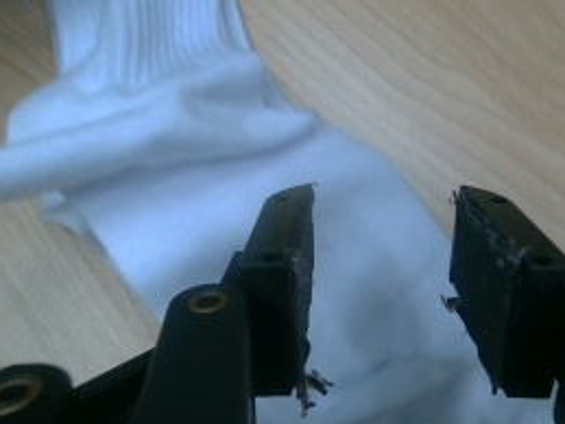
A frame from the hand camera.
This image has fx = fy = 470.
Checking: how far is the spot at column 328, row 377 from my camera right now? Use millimetres. Use a full sentence.

Seen from the camera, the spot at column 328, row 377 lies at a depth of 138 millimetres.

Tell me which of the spot at column 3, row 311 and the ribbed cuff located at column 147, row 9 sits nearer to the lens. Use a full sentence.

In the depth comparison of the spot at column 3, row 311 and the ribbed cuff located at column 147, row 9, the closer one is the spot at column 3, row 311.

please estimate depth for the spot at column 81, row 422
Use millimetres. Use a full sentence.

The distance from the camera to the spot at column 81, row 422 is 65 millimetres.

Which has the larger distance to the camera, the spot at column 299, row 411 or the spot at column 238, row 33? Use a full sentence.

Seen from the camera, of the spot at column 299, row 411 and the spot at column 238, row 33 the further one is the spot at column 238, row 33.

Find the depth of the spot at column 350, row 79. Use millimetres. Use a full sentence.

The camera is separated from the spot at column 350, row 79 by 176 millimetres.

How far is the spot at column 3, row 311 located from the ribbed cuff located at column 147, row 9? Use millimetres. Use a full sentence.

A string stretched from the spot at column 3, row 311 to the ribbed cuff located at column 147, row 9 would measure 116 millimetres.

How far is the spot at column 337, row 263 from me, looking through this camera? Use millimetres. Use a full sentence.

In camera coordinates, the spot at column 337, row 263 has a depth of 146 millimetres.

Determine the distance from the spot at column 350, row 79 to the spot at column 81, row 422. Use millimetres. Use a full sentence.

The distance from the spot at column 350, row 79 to the spot at column 81, row 422 is 145 millimetres.

